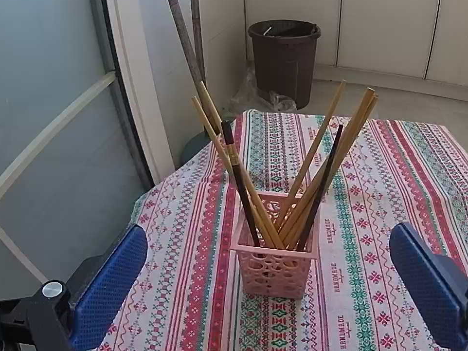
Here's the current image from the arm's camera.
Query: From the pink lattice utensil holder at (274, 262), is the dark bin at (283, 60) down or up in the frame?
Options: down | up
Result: up
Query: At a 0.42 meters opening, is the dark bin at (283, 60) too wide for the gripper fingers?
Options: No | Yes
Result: No
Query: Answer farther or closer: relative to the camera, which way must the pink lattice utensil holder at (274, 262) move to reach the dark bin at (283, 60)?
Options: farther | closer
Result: farther
